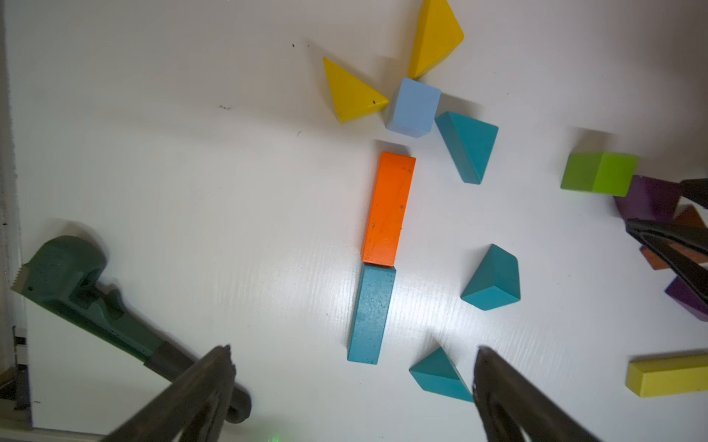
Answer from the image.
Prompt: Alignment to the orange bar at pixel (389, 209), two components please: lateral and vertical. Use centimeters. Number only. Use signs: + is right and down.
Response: [3.1, -0.1]

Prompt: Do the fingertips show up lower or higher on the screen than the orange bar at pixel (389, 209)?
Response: lower

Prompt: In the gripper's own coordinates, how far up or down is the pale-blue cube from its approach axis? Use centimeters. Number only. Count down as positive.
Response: -7.6

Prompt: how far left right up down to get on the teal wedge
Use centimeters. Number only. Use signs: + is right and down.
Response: [8.7, -5.1]

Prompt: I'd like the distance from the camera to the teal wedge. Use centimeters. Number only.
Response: 18.6

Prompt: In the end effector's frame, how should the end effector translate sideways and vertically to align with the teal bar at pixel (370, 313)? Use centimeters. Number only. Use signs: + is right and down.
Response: [1.6, 8.4]

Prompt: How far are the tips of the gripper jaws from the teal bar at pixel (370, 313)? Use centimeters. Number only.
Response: 13.3

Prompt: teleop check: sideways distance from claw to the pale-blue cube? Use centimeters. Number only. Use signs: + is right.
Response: 4.5

